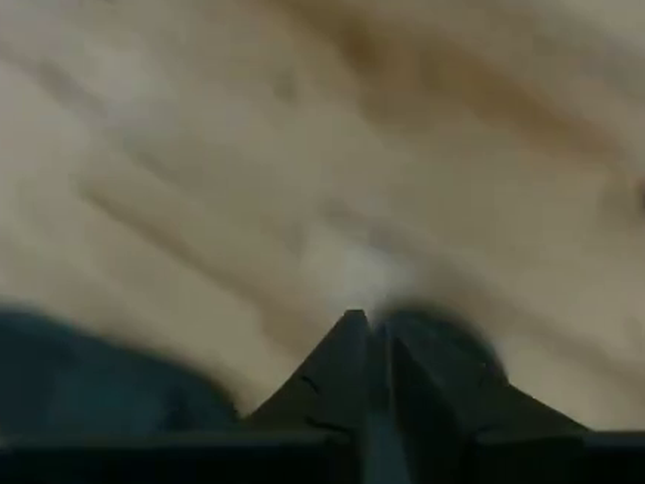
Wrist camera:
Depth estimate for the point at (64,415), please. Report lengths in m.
0.289 m
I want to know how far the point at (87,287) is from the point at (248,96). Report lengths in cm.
16.8 cm
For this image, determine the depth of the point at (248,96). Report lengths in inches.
11.4 in
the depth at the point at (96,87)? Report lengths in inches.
12.3 in
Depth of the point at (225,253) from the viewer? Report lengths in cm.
30.3 cm
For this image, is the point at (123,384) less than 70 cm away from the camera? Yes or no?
yes
